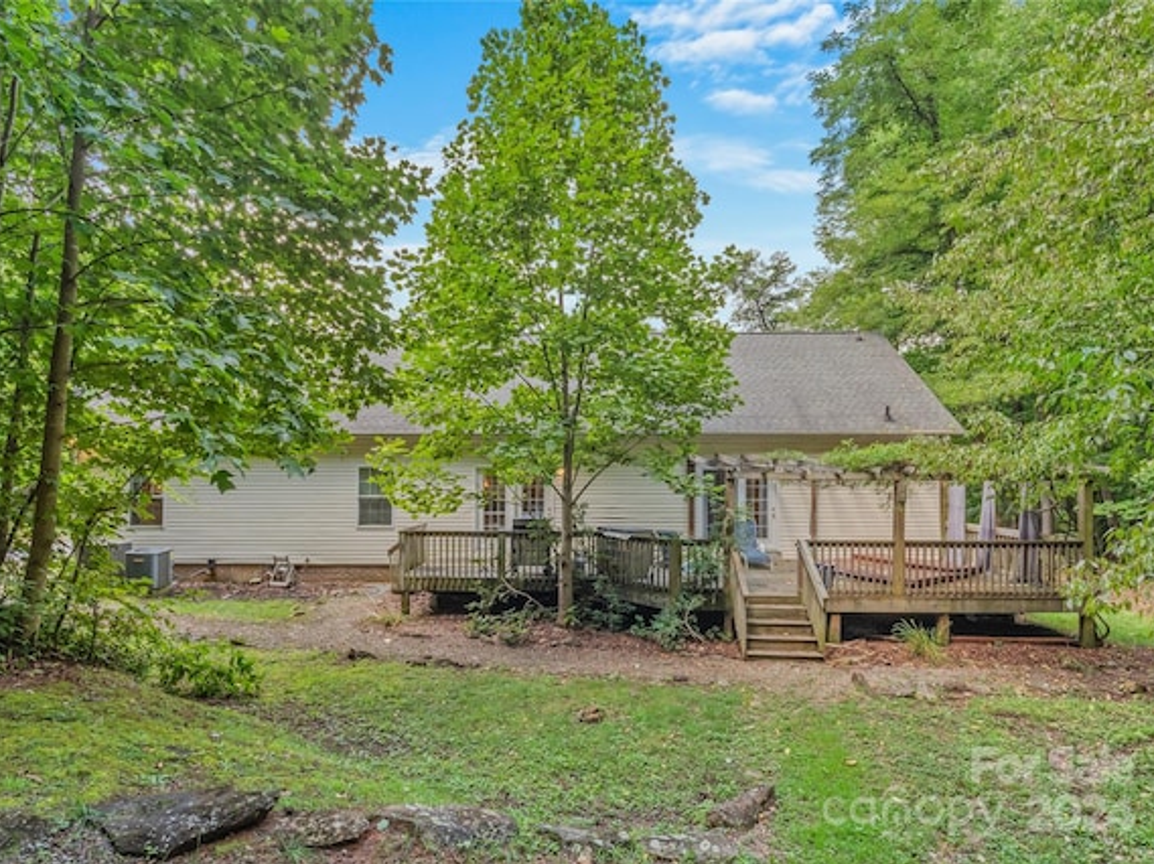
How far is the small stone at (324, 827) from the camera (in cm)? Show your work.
Endpoints: (287, 830), (370, 828)
Physical size: about 36.3 cm
Size in pixels = sqrt((370 - 287)^2 + (830 - 828)^2) = 83 px
Focal length: about 640 px
Distance from the camera = focal length * physical size / size in pixels = 640 * 36.3 / 83 = 279.9 cm
